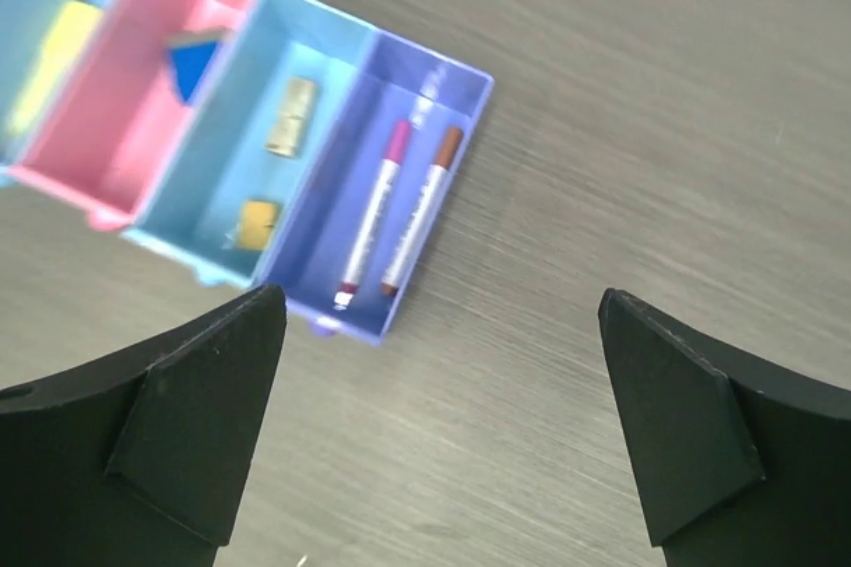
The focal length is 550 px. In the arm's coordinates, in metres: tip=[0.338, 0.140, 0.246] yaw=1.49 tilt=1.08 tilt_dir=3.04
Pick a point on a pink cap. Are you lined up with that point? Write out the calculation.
Pink cap: at (398, 141)
Where the gripper would land if lowered vertically: (433, 326)
Gap right in the picture ≈ -0.026 m
Gap up in the picture ≈ 0.125 m
Picture right, in the arm's axes = (cos(yaw), sin(yaw)) = (cos(1.49), sin(1.49)) = (0.081, 0.997)
Picture up, in the arm's axes = (-sin(yaw), cos(yaw)) = (-0.997, 0.081)
Move = gap right · picture right + gap up · picture up = -0.026 · (0.081, 0.997) + 0.125 · (-0.997, 0.081) = (-0.127, -0.016) m
Target = tip + move = (0.338, 0.140) + (-0.127, -0.016) = (0.211, 0.124) m
Distance to move = √((-0.127)² + (-0.016)²) = 0.128 m
Lined up (within 0.02 m)? 0.128 ≥ 0.02, so no
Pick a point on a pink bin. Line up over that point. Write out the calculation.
Pink bin: at (98, 155)
Where the gripper would land if lowered vertically: (433, 326)
Gap right in the picture ≈ -0.221 m
Gap up in the picture ≈ 0.107 m
Picture right, in the arm's axes = (cos(yaw), sin(yaw)) = (cos(1.49), sin(1.49)) = (0.081, 0.997)
Picture up, in the arm's axes = (-sin(yaw), cos(yaw)) = (-0.997, 0.081)
Move = gap right · picture right + gap up · picture up = -0.221 · (0.081, 0.997) + 0.107 · (-0.997, 0.081) = (-0.125, -0.212) m
Target = tip + move = (0.338, 0.140) + (-0.125, -0.212) = (0.213, -0.072) m
Distance to move = √((-0.125)² + (-0.212)²) = 0.246 m
Lined up before moving (within 0.02 m)? 0.246 ≥ 0.02, so no
